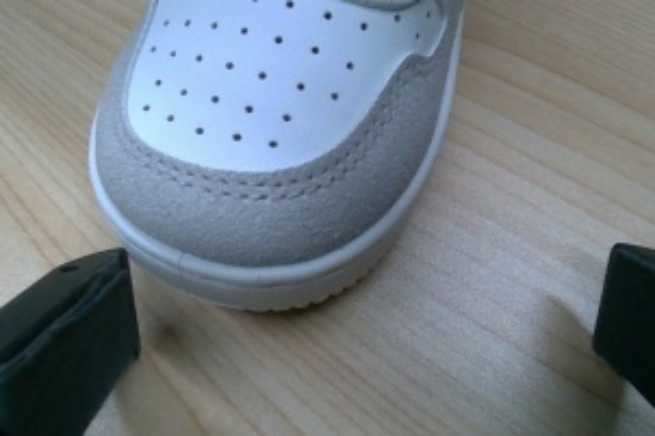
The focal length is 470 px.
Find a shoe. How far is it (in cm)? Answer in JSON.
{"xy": [270, 124], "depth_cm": 8.3}
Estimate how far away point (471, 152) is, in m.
0.12
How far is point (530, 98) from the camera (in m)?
0.13
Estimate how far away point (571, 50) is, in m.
0.14
